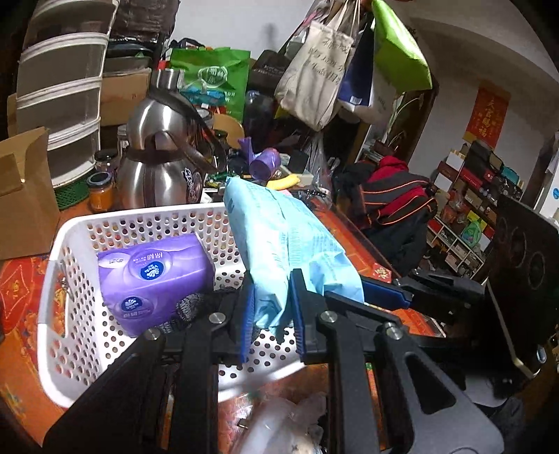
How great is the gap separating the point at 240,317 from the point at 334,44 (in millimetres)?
829

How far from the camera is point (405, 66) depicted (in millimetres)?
463

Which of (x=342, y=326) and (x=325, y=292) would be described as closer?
(x=342, y=326)

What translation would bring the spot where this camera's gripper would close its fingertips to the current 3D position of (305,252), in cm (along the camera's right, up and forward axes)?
(2.1, 1.4, 0.9)

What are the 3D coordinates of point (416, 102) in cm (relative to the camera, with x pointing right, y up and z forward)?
(145.9, 120.6, 158.5)

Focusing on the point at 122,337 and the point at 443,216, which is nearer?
the point at 122,337

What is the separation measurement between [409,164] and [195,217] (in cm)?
330.9

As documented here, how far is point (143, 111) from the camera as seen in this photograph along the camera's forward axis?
0.25 m

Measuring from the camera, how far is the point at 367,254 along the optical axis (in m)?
0.49

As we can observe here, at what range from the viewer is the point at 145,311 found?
17.4cm

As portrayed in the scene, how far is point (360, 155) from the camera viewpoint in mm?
2098

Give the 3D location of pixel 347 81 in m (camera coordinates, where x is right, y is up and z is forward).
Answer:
(0.256, 0.486, 0.605)

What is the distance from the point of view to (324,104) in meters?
0.67

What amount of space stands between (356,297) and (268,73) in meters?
1.20

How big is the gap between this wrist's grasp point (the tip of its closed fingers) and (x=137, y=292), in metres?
0.14

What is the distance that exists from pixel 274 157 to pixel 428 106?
9.974 ft

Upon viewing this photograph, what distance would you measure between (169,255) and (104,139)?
796 mm

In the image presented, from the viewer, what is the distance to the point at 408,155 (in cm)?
259.0

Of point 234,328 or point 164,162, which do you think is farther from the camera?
point 164,162

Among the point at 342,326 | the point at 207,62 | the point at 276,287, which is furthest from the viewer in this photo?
the point at 207,62

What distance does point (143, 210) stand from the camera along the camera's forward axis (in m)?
0.23

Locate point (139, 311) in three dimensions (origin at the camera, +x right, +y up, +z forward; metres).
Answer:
(-0.134, -0.091, 0.170)

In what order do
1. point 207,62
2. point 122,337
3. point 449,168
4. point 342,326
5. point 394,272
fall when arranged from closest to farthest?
point 342,326
point 122,337
point 394,272
point 207,62
point 449,168

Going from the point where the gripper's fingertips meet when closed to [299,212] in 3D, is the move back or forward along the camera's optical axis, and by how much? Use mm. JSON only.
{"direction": "forward", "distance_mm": 35}

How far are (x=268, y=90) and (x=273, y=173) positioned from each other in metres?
0.68

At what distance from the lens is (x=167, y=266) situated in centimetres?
19.2

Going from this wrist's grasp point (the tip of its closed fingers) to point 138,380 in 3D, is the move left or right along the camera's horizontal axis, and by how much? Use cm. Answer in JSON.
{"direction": "left", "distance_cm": 4.3}
